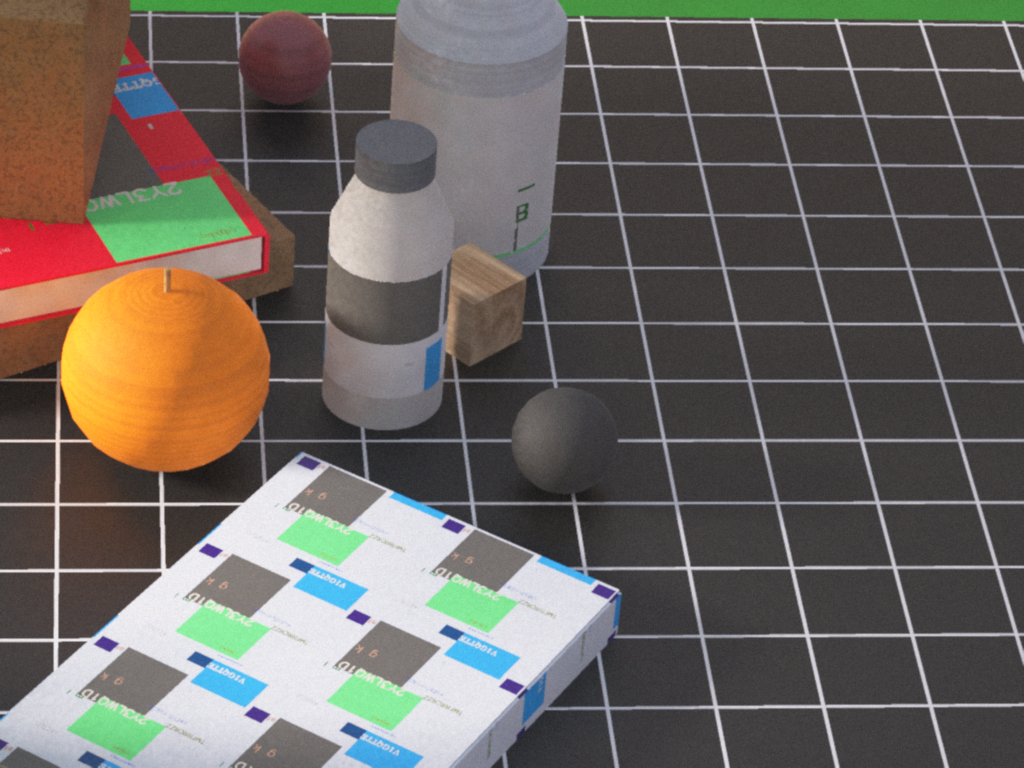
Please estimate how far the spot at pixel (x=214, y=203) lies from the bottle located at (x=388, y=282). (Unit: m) approx. 0.11 meters
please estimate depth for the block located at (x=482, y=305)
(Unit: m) approx. 1.50 meters
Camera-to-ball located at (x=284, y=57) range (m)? approx. 1.63 meters
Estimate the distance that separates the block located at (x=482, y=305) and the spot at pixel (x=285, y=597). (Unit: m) approx. 0.19 meters
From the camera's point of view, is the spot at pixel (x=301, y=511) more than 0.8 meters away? yes
